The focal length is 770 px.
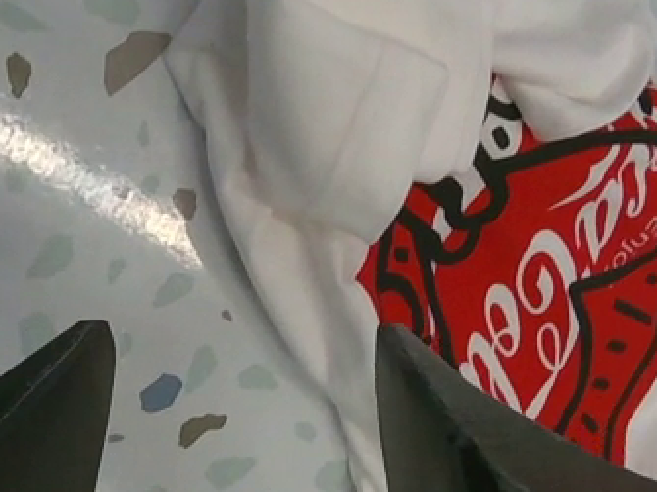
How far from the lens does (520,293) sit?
355 mm

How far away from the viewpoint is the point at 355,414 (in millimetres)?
289

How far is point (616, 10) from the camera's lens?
32.1cm

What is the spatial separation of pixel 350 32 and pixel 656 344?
288mm

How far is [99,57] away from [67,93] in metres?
0.015

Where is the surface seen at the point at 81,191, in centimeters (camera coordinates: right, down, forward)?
(-7.6, -1.7, 23.0)

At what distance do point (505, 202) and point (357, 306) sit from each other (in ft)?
0.312

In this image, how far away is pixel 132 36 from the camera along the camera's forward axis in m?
0.232

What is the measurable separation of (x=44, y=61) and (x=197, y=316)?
98 millimetres

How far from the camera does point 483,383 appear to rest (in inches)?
14.05

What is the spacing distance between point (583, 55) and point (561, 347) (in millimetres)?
147

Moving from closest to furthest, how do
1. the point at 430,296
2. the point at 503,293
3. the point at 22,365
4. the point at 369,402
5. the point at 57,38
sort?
the point at 22,365
the point at 57,38
the point at 369,402
the point at 430,296
the point at 503,293

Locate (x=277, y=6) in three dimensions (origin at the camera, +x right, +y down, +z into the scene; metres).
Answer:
(-0.014, -0.064, 0.201)

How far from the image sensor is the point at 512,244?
338 mm

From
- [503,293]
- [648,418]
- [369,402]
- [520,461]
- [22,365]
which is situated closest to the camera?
[520,461]

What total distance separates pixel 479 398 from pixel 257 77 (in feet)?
0.436

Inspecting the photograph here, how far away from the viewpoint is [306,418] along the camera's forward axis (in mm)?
299

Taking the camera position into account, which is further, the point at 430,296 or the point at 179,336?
the point at 430,296

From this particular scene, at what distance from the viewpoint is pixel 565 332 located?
37.9 cm

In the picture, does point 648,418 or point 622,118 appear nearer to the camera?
point 622,118

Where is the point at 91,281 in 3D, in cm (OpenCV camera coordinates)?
(-7.5, 1.1, 23.7)

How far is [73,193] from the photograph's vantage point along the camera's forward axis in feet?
0.751
